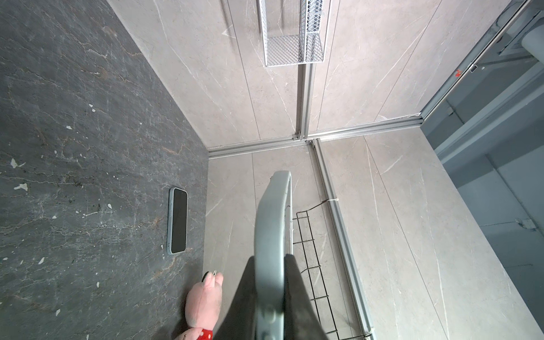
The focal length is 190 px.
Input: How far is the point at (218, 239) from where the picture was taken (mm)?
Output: 704mm.
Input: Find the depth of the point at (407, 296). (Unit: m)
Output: 0.577m.
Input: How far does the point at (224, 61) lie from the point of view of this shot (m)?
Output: 0.527m.
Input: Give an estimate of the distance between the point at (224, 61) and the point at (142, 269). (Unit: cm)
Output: 49.2cm.
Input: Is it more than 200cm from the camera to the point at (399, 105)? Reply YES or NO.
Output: NO.
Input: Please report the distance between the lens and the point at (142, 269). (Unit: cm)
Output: 36.2cm.
